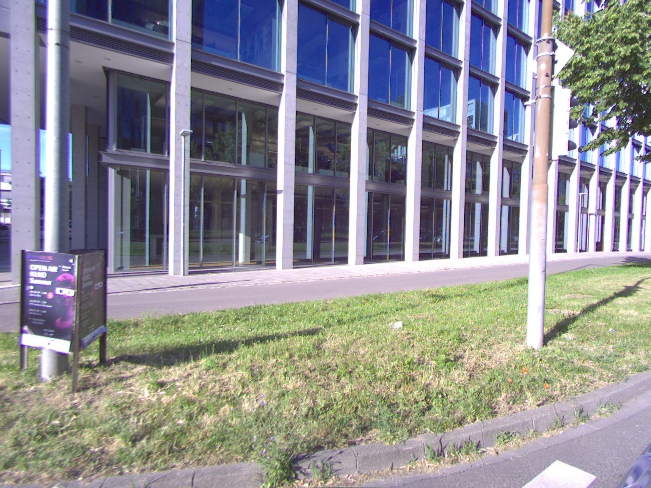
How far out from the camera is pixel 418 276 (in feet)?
47.5

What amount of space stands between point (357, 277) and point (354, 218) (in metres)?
4.97

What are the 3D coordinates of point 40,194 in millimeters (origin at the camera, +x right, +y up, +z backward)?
(-8151, 1360, -11914)

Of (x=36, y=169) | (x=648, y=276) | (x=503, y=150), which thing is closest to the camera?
(x=36, y=169)

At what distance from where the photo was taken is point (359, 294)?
10.3m

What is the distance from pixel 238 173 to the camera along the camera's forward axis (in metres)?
16.7

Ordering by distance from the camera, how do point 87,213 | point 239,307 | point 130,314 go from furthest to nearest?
point 87,213
point 239,307
point 130,314

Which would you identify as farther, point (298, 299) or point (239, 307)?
point (298, 299)

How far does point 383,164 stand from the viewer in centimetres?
3391

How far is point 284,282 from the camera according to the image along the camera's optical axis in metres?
12.4

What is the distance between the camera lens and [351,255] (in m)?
18.4

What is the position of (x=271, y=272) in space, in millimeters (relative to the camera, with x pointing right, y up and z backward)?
(-1894, -979, -14583)

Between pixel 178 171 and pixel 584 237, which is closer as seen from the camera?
pixel 178 171

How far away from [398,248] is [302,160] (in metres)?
9.65

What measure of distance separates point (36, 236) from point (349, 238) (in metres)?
11.4

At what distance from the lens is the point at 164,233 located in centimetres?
1530

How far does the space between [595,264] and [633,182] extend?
2476cm

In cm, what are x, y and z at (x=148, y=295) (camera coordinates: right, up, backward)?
(-418, -117, -978)

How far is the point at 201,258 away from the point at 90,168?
832cm

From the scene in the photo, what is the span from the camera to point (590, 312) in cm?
639

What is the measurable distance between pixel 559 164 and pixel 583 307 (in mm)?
25621

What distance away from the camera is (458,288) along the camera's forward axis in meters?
11.3

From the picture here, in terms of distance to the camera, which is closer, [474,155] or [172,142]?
[172,142]
